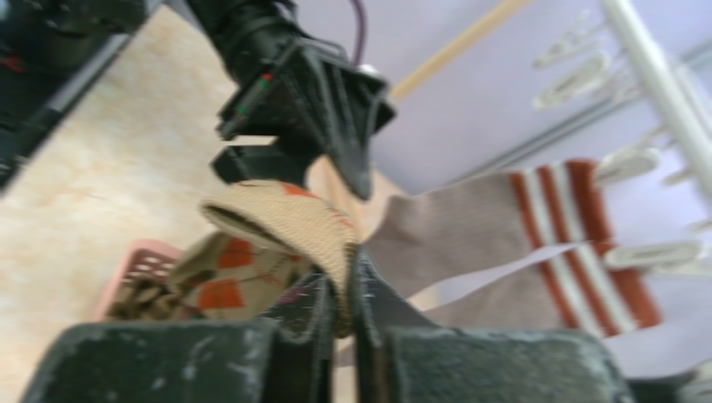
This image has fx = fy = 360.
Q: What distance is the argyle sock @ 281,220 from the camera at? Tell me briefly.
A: Around 0.117 m.
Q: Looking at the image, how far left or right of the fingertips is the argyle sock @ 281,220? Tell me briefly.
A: 0.020 m left, approximately.
